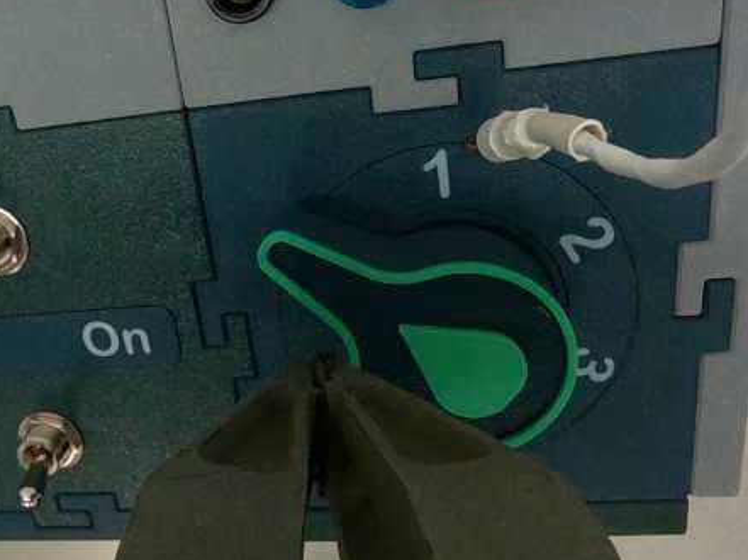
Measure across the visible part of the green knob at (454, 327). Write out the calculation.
Physical size ≈ 6.3 cm
Edge pixels: (274, 233), (574, 390)
Size in the image = √((574 - 274)² + (390 - 233)²) = 339 px
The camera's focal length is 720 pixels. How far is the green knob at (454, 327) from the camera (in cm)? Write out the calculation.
Depth = focal length · physical size / size in the image = 720 · 6.3 / 339 = 13.4 cm
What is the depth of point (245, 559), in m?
0.071
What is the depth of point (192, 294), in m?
0.161
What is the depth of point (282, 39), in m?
0.139
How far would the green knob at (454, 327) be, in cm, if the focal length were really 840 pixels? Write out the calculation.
Depth = focal length · physical size / size in the image = 840 · 6.3 / 339 = 15.6 cm
